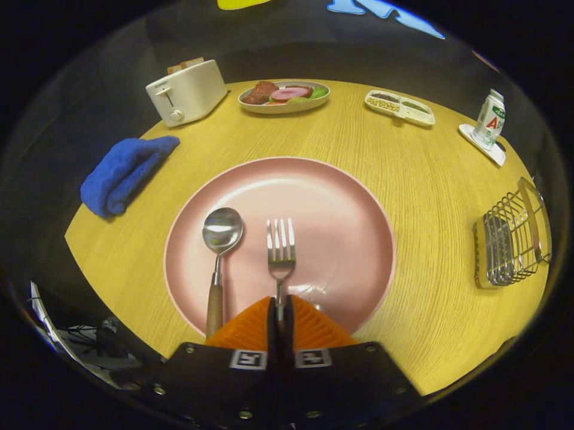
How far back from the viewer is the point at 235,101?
0.395 metres

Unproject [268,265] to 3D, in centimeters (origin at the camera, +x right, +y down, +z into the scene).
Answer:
(-1.5, 4.7, 15.4)

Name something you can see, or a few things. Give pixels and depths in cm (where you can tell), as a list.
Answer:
- small divided tray [400, 107]: 30.5 cm
- pink plate [337, 203]: 18.3 cm
- spoon [220, 239]: 16.9 cm
- wire cutlery holder [510, 242]
- milk carton [489, 119]
- metal fork [281, 248]: 16.4 cm

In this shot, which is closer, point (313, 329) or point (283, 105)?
point (313, 329)

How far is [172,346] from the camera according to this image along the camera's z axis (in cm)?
12.1

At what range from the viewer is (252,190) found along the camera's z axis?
7.97 inches

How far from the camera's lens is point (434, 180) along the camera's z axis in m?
0.204

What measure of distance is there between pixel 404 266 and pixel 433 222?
73mm

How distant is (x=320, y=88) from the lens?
1.168 ft

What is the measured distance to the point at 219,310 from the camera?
12.5 cm

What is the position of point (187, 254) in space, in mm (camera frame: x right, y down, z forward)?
(-93, 41, 164)

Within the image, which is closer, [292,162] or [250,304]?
[250,304]

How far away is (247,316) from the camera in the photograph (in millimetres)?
106

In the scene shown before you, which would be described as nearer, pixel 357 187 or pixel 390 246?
pixel 390 246

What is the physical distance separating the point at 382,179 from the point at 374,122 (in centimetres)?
17.1

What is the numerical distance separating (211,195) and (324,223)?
0.383 ft

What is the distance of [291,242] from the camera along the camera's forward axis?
0.547ft

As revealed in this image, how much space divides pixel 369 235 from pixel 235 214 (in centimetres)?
12.5
